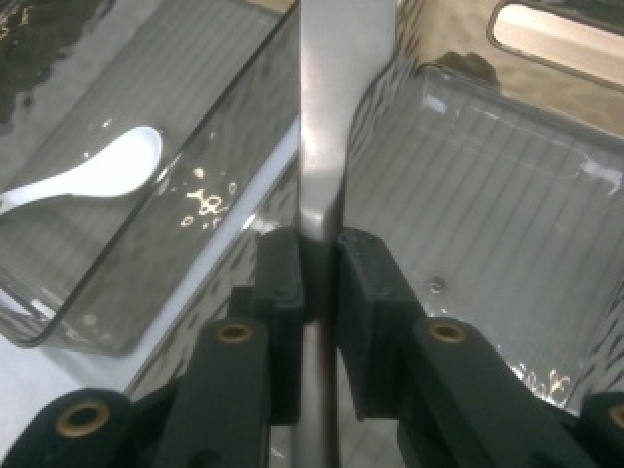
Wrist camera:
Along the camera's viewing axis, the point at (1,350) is 243 mm out.
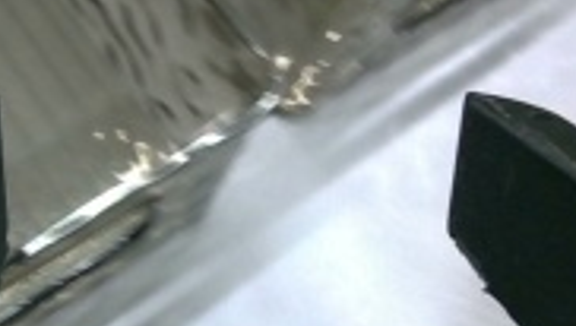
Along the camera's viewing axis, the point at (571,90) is 282 mm out.
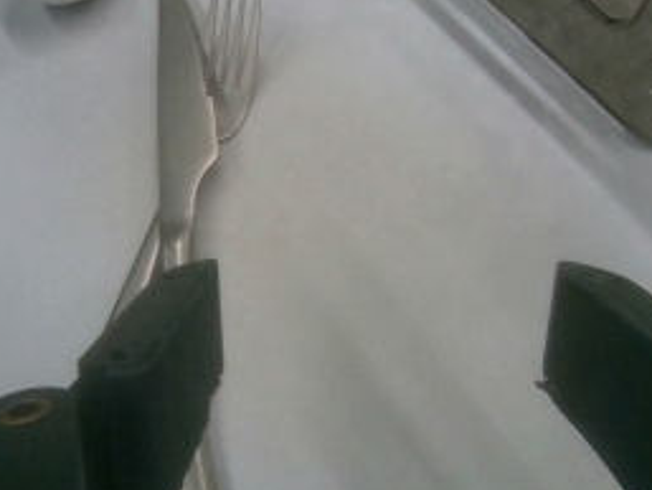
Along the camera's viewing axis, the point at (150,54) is 223 mm out.
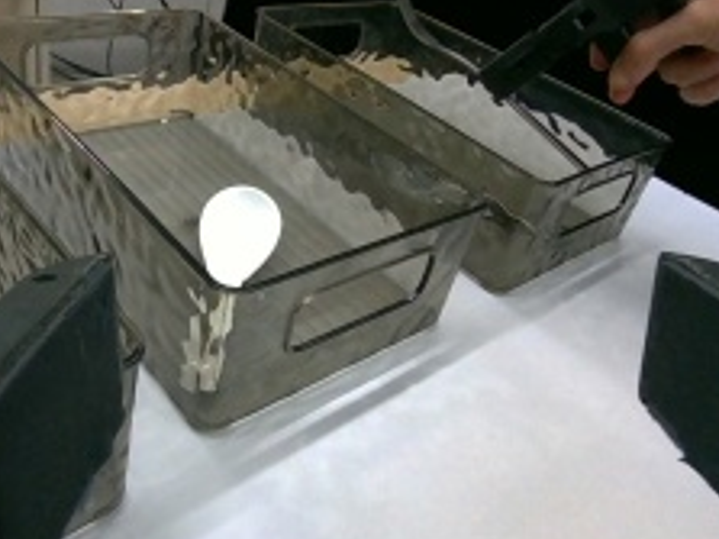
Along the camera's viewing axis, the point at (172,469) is 264 mm out.
